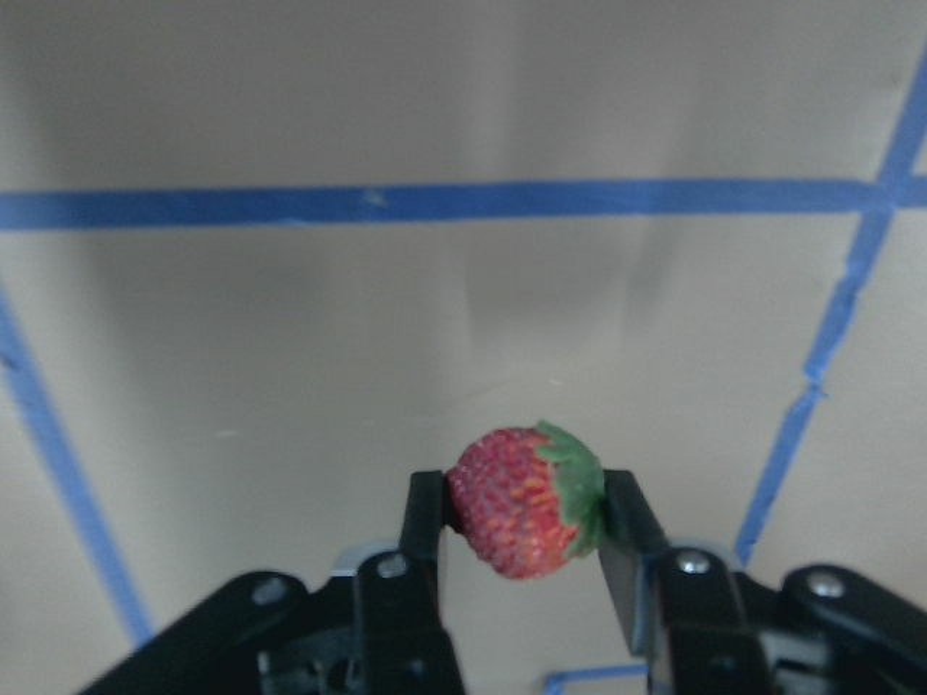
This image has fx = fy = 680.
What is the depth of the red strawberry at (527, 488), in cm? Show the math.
Physical size ~ 3.0 cm
Endpoints: (512, 427), (549, 572)
Size in the image = sqrt((549 - 512)**2 + (572 - 427)**2) = 150 px
Distance from the camera = focal length * physical size / size in the image = 680 * 3.0 / 150 = 13.6 cm
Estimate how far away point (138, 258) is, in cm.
16.8
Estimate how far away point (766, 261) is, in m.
0.191
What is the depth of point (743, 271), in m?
0.193
